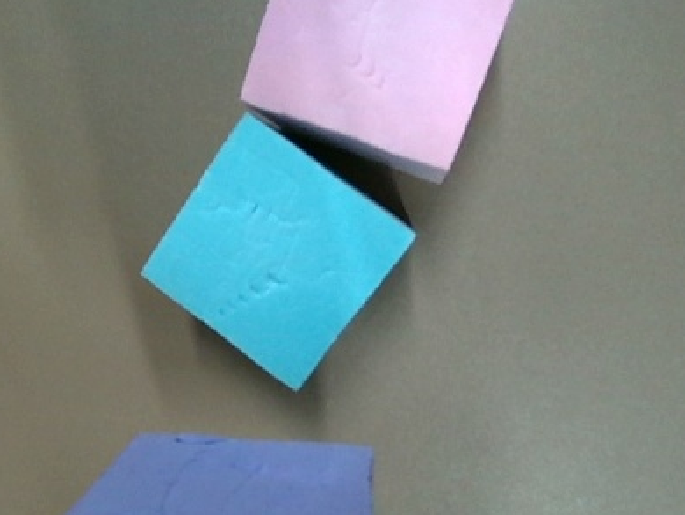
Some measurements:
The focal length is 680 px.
Question: Going to the pink block at pixel (385, 20) after the light blue block at pixel (274, 252), would the gripper head left or right?
Answer: right

Question: If you packed items into a bag while scanning the picture left to right, would the light blue block at pixel (274, 252) go in after the pink block at pixel (385, 20)?
Answer: no

